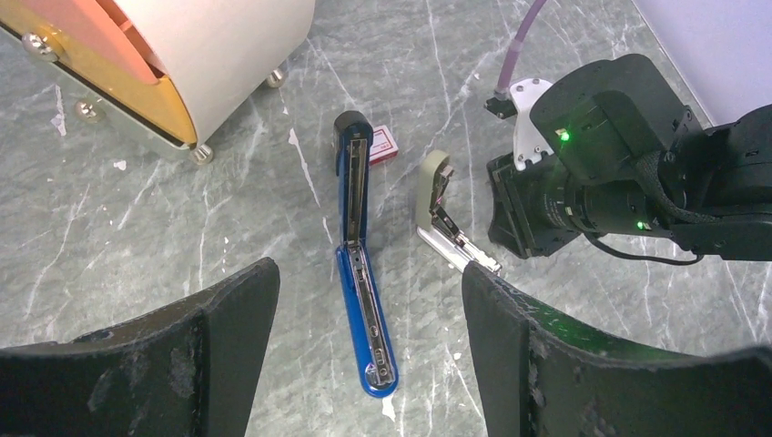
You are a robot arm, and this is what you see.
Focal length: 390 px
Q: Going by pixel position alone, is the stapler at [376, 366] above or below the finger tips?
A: Below.
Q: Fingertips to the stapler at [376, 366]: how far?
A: 24.6 cm.
